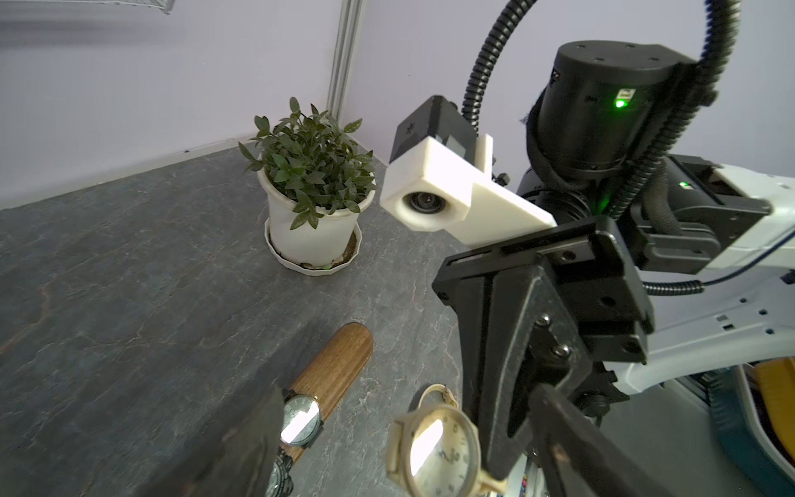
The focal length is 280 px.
EE-frame vertical error the cream round-faced wristwatch (mm)	down 10
TCP lateral offset to the cream round-faced wristwatch (mm)	right 12
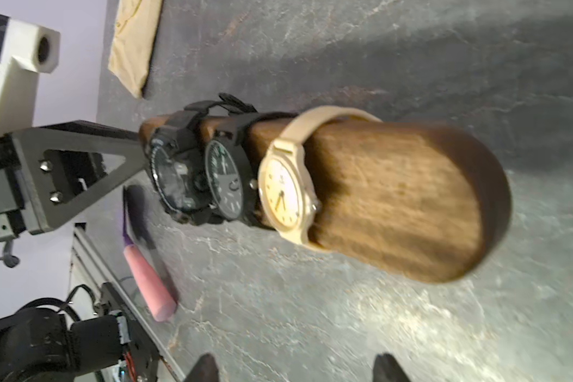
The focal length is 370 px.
EE-frame vertical error the beige watch at <283, 191> (mm)	up 15
TCP lateral offset to the wooden stand at <400, 203> (mm)	right 35
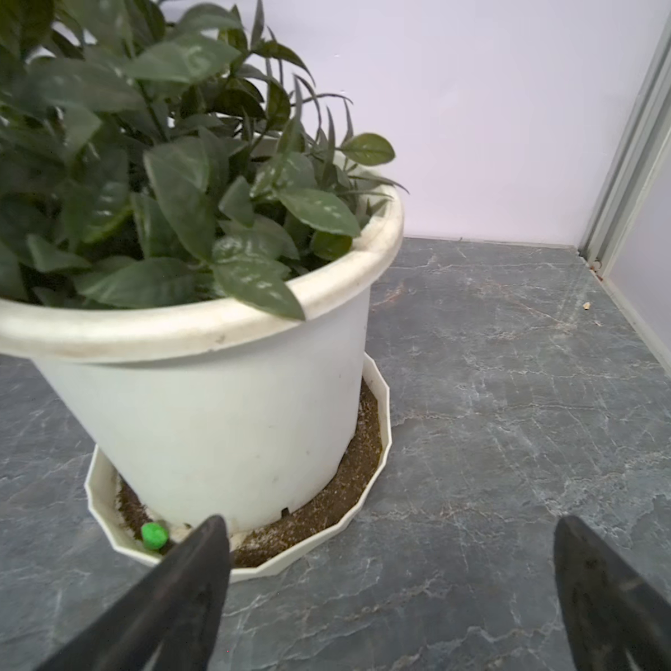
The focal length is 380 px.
TCP lateral offset to the small green ball at <154, 534> (mm)	left 115
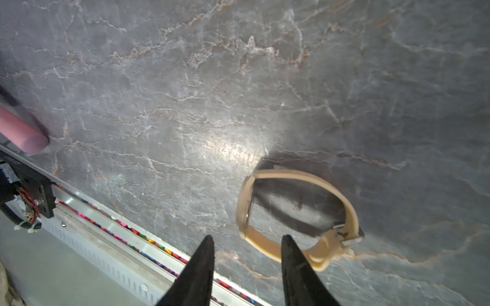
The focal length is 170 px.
TCP lateral offset to the loose tan rubber-strap wristwatch at <292, 173> (mm)	right 30
